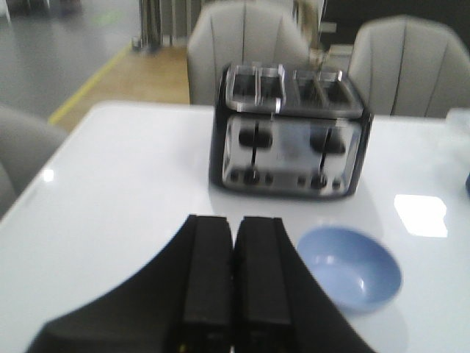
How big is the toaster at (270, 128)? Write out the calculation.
True size ≈ 24.6 cm
Edges: (213, 124), (367, 136)
Size in pixels = √((367 − 213)² + (136 − 124)²) = 154 px
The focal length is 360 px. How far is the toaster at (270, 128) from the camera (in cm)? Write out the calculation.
Distance from the camera = focal length × true size ÷ size in pixels = 360 × 24.6 ÷ 154 = 57.5 cm
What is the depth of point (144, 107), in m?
0.92
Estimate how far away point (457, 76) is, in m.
1.30
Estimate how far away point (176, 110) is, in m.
0.92
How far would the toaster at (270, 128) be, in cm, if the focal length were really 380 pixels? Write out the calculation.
Distance from the camera = focal length × true size ÷ size in pixels = 380 × 24.6 ÷ 154 = 60.7 cm
